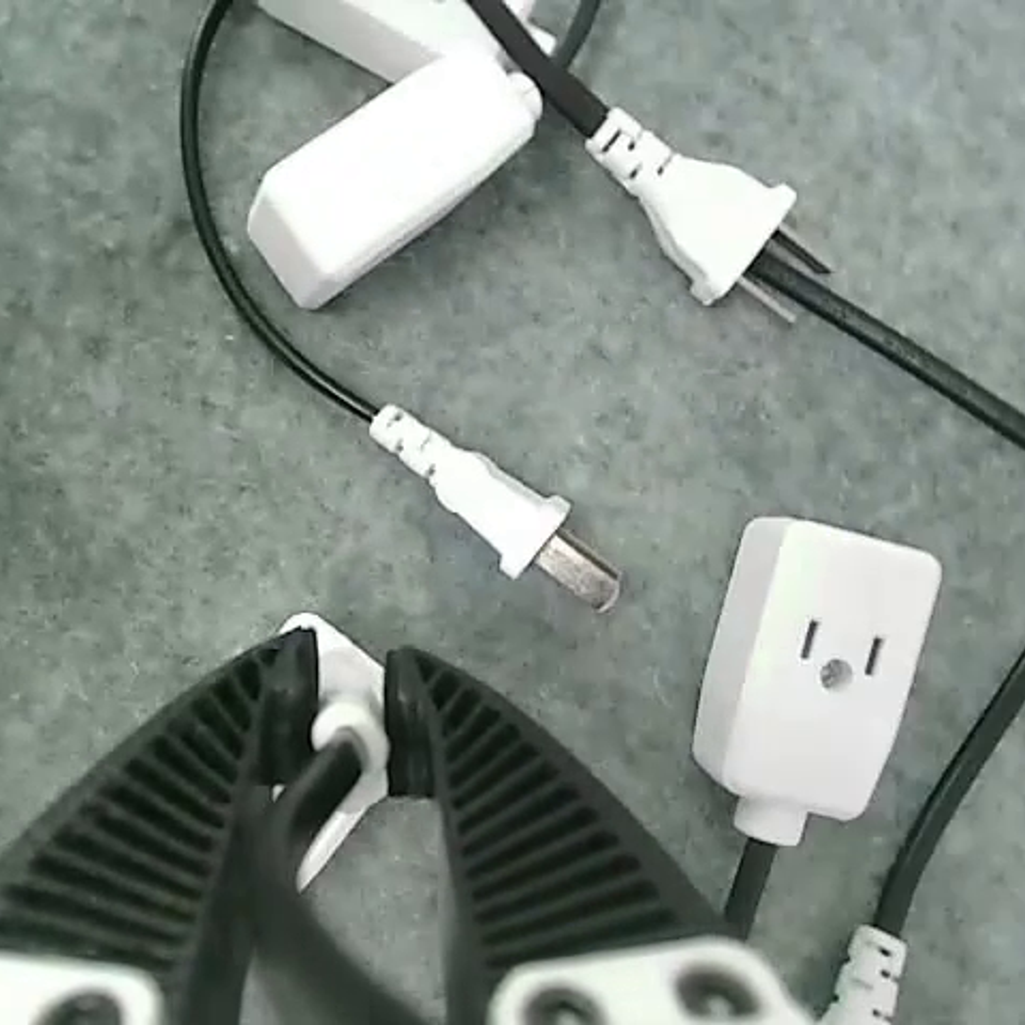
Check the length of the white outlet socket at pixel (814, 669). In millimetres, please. 57 mm
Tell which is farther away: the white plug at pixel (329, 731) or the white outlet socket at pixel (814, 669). The white outlet socket
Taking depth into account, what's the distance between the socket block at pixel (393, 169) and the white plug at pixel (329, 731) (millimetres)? 91 mm
